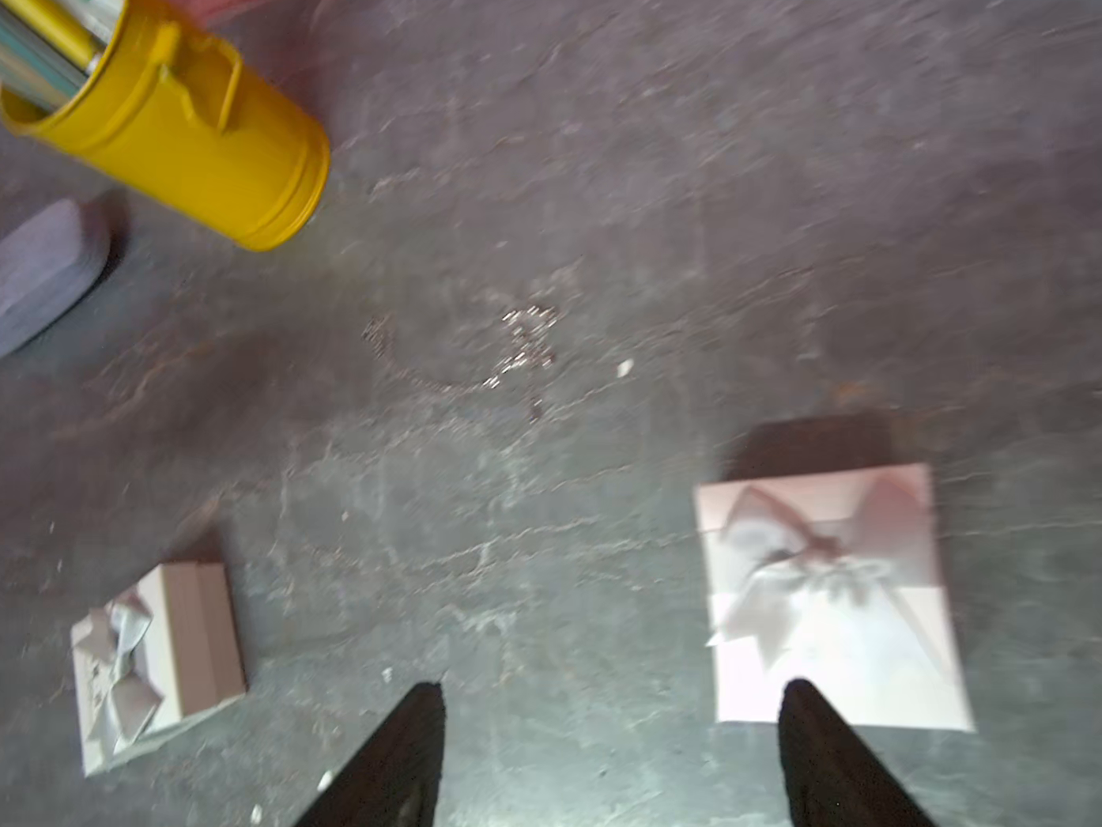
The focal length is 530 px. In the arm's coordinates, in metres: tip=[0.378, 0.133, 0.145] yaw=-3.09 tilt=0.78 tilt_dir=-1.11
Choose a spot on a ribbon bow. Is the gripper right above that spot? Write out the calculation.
Ribbon bow: pixel (118, 624)
Spot straight below the gripper: (707, 640)
Offset right in the image ~ -0.298 m
Offset up in the image ~ -0.009 m (measured in the arm's xy plane; from this camera angle, the point appears above the landing spot)
Image right, in the arm's axes = (cos(yaw), sin(yaw)) = (cos(-3.09), sin(-3.09)) = (-0.999, -0.052)
Image up, in the arm's axes = (-sin(yaw), cos(yaw)) = (0.052, -0.999)
Move = offset right * image right + offset up * image up = -0.298 * (-0.999, -0.052) + (-0.009) * (0.052, -0.999) = (0.297, 0.024) m
New position = tip + move = (0.378, 0.133) + (0.297, 0.024) = (0.675, 0.157) m
Length of the move = sqrt(0.297**2 + 0.024**2) = 0.298 m
Lined up (within 0.02 m)? 0.298 >= 0.02, so no
